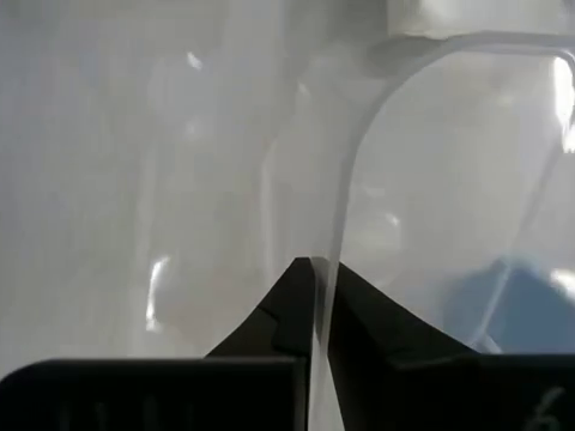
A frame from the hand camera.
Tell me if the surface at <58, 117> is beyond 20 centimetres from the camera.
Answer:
yes
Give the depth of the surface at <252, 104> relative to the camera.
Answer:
39.3 centimetres
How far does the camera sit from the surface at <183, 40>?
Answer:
38.8 centimetres
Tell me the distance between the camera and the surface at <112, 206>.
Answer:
34.9 centimetres
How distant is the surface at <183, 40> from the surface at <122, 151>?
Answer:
12.9 centimetres
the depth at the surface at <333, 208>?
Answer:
39.2 centimetres
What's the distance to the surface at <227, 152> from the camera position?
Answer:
38.0 centimetres
